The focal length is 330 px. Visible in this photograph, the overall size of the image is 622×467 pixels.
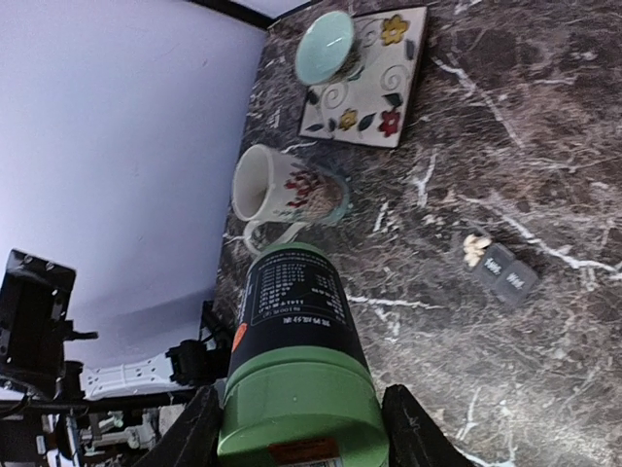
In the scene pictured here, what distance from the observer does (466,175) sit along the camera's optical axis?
1.060ft

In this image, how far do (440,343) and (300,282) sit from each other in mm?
269

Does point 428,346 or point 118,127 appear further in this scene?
point 118,127

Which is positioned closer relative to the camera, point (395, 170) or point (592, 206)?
point (592, 206)

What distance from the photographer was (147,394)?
763 mm

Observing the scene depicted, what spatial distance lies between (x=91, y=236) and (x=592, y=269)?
0.810m

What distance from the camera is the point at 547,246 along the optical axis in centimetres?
25.0

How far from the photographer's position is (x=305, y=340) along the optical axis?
0.096 metres

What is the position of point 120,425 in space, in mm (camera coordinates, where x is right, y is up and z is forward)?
(-768, -811, 1110)

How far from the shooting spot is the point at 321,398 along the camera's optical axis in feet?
0.246

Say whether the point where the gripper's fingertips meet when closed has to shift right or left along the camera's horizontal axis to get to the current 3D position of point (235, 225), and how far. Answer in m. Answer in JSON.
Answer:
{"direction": "left", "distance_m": 0.143}

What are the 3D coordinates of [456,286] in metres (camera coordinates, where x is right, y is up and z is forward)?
(0.163, -0.055, 0.324)

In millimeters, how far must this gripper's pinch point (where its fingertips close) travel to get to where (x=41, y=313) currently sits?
256

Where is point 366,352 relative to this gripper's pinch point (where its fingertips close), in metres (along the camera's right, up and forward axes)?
(0.084, -0.102, 0.316)

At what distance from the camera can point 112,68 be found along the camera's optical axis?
558 mm

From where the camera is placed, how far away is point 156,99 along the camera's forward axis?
634mm

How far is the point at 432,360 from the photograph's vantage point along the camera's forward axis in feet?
1.100

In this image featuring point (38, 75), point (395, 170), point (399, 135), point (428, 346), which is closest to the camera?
point (428, 346)

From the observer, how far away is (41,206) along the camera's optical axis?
532mm

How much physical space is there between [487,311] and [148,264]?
67.9cm

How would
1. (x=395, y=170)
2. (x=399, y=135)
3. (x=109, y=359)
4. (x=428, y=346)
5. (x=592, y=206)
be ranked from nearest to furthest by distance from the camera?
(x=592, y=206) → (x=428, y=346) → (x=399, y=135) → (x=395, y=170) → (x=109, y=359)

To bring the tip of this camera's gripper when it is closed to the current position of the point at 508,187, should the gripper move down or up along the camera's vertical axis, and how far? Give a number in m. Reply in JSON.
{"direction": "up", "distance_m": 0.098}

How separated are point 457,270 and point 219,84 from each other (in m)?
0.648

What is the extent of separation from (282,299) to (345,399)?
52 mm

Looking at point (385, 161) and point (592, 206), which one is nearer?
point (592, 206)

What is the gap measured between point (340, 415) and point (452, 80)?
1.259ft

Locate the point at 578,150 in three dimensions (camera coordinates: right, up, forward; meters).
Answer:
(0.255, 0.077, 0.227)
